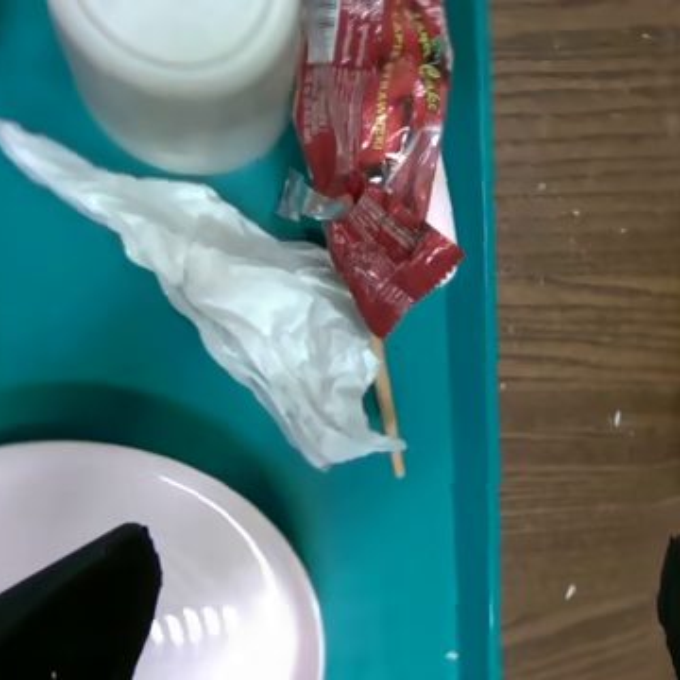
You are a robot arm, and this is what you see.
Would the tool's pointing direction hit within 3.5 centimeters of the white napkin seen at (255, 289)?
No
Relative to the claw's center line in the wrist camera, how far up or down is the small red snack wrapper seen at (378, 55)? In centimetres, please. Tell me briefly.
About 6.8 centimeters up.
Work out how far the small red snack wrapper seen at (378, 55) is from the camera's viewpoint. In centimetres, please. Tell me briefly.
It's about 20.2 centimeters away.
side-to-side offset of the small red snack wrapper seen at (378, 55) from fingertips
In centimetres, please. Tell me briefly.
Probably 1.1 centimeters left.
